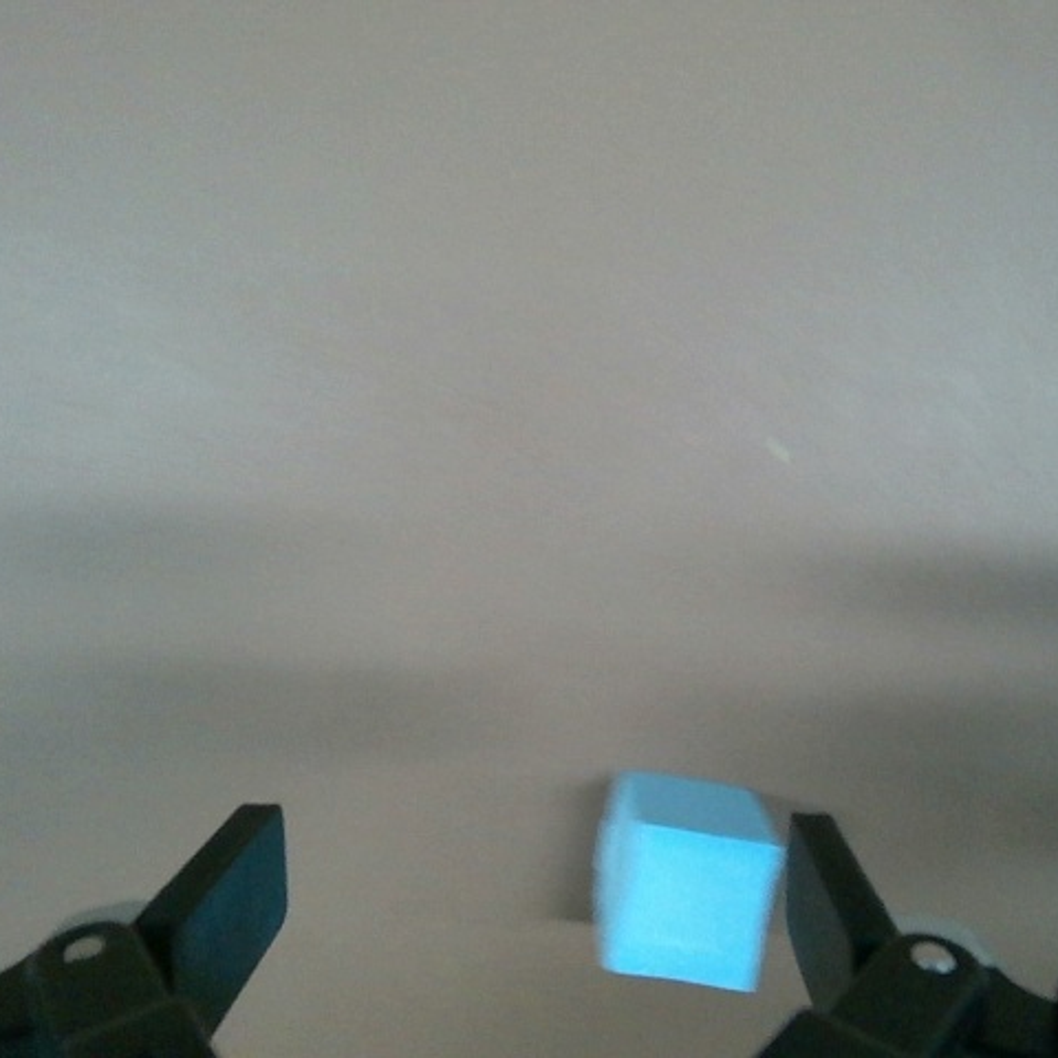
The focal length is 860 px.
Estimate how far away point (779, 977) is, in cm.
38.4
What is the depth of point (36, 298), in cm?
34.9
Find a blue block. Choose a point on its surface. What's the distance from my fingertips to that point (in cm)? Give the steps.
Where the fingertips would meet: pixel (537, 861), depth ≈ 16.4 cm
Blue block: pixel (688, 880), depth ≈ 32.6 cm
Forward = object depth - fingertip depth = 32.6 - 16.4 = 16.2 cm
Right of the fingertips ≈ 4.8 cm
Down from the fingertips ≈ 6.9 cm
Distance = √(forward² + right² + down²) = √(16.2² + 4.8² + 6.9²) = 18.3 cm
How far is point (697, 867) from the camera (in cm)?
32.6
